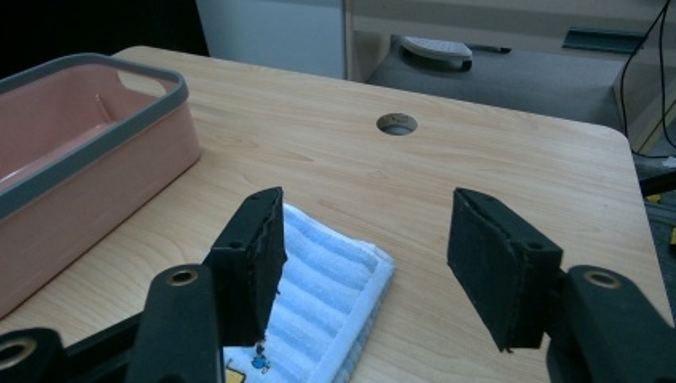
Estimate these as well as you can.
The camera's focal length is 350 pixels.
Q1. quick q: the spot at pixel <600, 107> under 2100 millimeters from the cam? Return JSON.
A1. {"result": true}

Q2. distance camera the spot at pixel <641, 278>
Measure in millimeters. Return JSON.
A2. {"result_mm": 259}

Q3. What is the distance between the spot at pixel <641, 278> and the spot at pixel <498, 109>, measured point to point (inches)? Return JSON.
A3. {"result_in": 9.8}

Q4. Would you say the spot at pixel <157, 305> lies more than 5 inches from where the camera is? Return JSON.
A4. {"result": false}

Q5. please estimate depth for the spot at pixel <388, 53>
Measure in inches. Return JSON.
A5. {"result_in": 77.4}

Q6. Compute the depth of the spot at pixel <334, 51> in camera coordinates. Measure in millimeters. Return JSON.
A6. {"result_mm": 1486}

